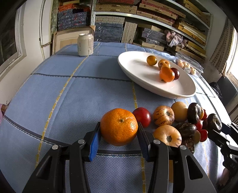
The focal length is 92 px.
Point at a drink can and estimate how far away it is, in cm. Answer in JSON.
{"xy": [85, 44], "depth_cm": 27.2}
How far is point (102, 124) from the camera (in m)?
0.102
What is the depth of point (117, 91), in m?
0.193
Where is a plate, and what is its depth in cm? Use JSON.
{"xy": [134, 70], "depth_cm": 25.5}
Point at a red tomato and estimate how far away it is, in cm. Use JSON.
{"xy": [142, 116], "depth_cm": 12.6}
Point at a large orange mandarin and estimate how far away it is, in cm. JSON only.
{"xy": [118, 127], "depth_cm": 9.3}
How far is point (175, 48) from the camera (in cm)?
95.3
